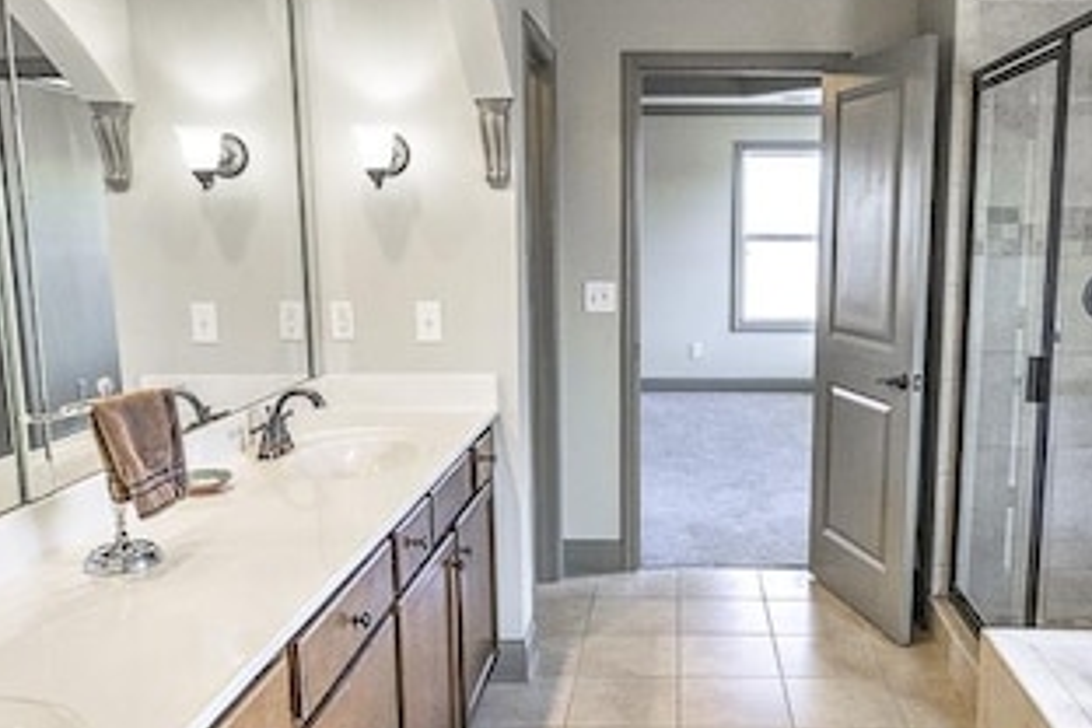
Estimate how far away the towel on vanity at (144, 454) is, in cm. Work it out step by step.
Opposite edges: (124, 392), (146, 520)
Physical span: about 21.8 cm
Apparent span = sqrt((146 - 124)^2 + (520 - 392)^2) = 130 px
Focal length: about 930 px
Depth = focal length * physical span / apparent span = 930 * 21.8 / 130 = 156.0 cm
